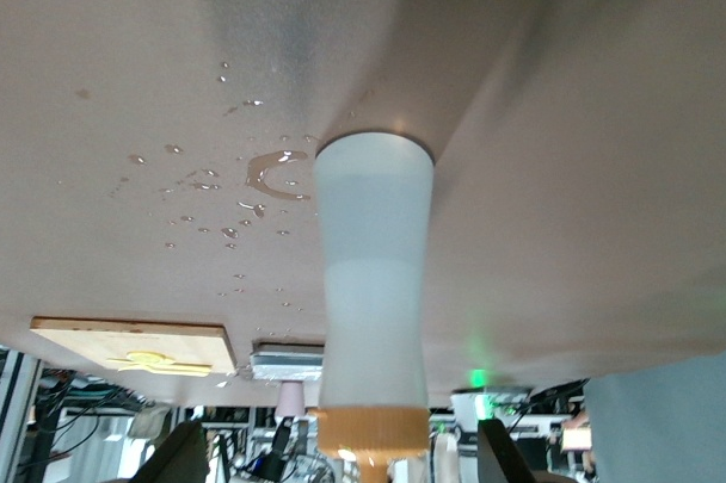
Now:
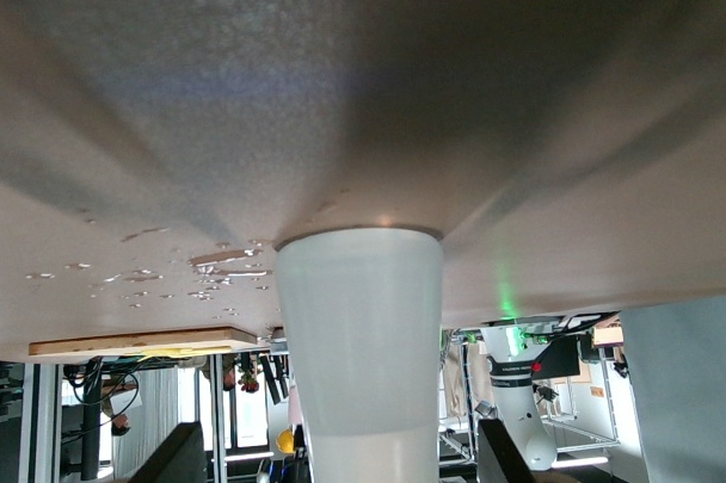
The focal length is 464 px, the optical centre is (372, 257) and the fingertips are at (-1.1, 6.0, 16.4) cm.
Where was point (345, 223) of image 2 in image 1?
[374, 124]
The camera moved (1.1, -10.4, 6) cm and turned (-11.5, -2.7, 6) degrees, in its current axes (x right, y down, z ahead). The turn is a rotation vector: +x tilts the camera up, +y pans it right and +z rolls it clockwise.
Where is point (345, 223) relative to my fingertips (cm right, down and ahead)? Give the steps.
In image 1: (374, 124)
Lens distortion: small
With the camera's turn undone = (374, 124) rotated by (11.5, 2.7, -6) degrees = (377, 15)
Disparity in y = 15 - 223 = -208 px
Pixels from centre = 15 - 257 = -242 px
Depth = (focal length * move down - pixels from centre * move ahead) / disparity = (464 * (-10.4) - (-242) * 6) / (-208) = (-4825.6 - (-1452)) / (-208) = -3373.6 / (-208) = 16.2 cm
Right of the camera = (x - centre x) * depth / focal length = (345 - 372) * 16.2 / 464 = -0.9 cm
Down from the camera = (y - centre y) * depth / focal length = (223 - 257) * 16.2 / 464 = -1.2 cm
Offset = (right, down, depth) - fingertips = (-0.9, -1.2, 16.2) - (-1.1, 6.0, 16.4) = (0.2, -7.2, -0.2) cm
Is that point where the fingertips would close? no
